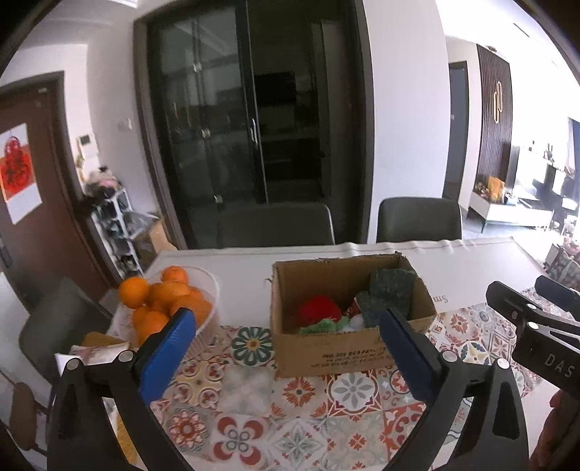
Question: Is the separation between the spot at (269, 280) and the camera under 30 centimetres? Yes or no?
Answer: No

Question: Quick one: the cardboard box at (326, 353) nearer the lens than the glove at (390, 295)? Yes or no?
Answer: Yes

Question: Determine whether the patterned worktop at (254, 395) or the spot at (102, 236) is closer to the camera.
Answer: The patterned worktop at (254, 395)

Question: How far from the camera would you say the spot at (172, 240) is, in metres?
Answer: About 1.691 metres

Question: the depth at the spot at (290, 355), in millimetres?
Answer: About 289 millimetres

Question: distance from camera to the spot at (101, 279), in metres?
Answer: About 1.512 metres

